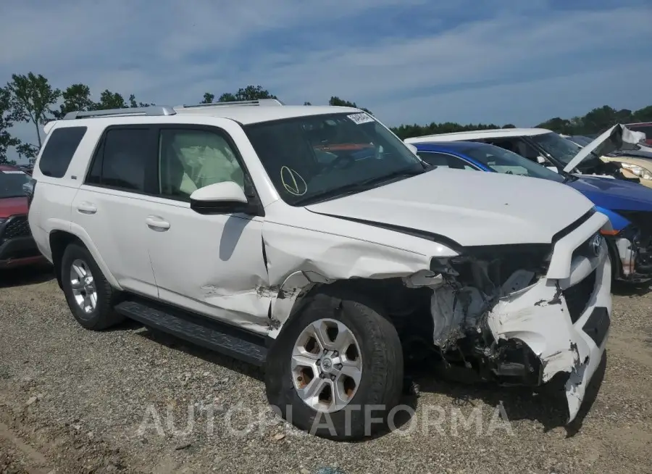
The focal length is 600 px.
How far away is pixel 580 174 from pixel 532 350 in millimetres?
4947

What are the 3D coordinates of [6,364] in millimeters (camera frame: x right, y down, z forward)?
(-2705, 1084, 5055)

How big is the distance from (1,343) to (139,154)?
2.40 metres

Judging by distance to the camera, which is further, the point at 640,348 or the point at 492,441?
the point at 640,348

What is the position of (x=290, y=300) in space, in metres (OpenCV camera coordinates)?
(-0.22, 0.39, 3.67)

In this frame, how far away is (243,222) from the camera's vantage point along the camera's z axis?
380 centimetres

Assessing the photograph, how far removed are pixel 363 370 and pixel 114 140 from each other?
3.18 meters

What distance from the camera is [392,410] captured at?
3420 millimetres

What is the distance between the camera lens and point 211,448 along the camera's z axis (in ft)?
11.5

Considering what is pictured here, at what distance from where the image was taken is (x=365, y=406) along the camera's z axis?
10.8 feet

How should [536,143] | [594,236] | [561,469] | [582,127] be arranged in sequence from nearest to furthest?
[561,469] → [594,236] → [536,143] → [582,127]

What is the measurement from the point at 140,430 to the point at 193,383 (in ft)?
2.16

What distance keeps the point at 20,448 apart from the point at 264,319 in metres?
1.67

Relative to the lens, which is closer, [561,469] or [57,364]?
[561,469]

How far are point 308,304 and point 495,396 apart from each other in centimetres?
138

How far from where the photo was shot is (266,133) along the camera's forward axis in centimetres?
413

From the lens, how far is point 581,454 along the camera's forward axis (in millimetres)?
3168

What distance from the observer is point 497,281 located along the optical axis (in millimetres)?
3217

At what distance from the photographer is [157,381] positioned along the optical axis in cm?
445

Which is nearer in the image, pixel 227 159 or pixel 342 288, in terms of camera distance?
pixel 342 288

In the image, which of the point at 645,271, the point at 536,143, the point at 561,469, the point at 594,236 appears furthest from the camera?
the point at 536,143

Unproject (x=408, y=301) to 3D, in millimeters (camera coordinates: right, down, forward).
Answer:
(500, 387, 3598)

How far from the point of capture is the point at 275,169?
3.91 meters
